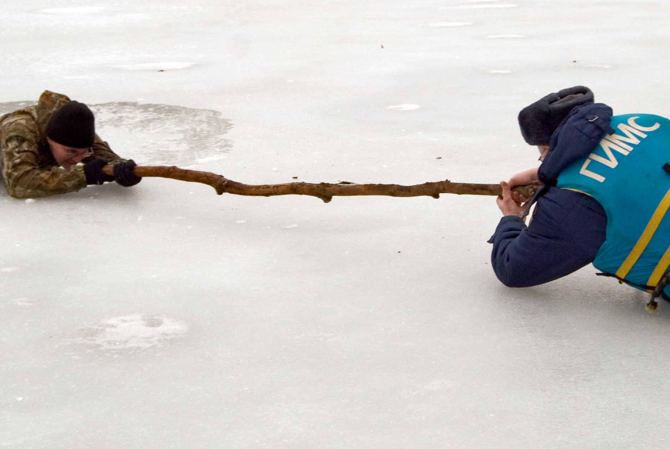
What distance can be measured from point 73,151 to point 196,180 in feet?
1.55

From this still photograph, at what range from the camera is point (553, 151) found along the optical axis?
269cm

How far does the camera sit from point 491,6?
25.5ft

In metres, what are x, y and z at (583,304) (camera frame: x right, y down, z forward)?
(0.63, 0.20, 2.87)

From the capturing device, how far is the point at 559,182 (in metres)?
2.71

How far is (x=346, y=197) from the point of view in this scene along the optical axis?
3.81m

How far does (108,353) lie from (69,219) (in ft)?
3.64

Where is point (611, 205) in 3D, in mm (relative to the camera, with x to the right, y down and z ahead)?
(644, -44, 2610)

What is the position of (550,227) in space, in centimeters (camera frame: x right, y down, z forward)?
(52, 1, 270)

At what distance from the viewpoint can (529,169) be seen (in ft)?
10.7

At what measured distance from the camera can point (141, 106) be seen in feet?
16.8

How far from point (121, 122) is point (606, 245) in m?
2.73

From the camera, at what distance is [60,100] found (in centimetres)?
406

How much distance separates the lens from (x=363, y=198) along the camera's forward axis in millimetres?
3814

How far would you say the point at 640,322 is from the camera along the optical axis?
2728 mm
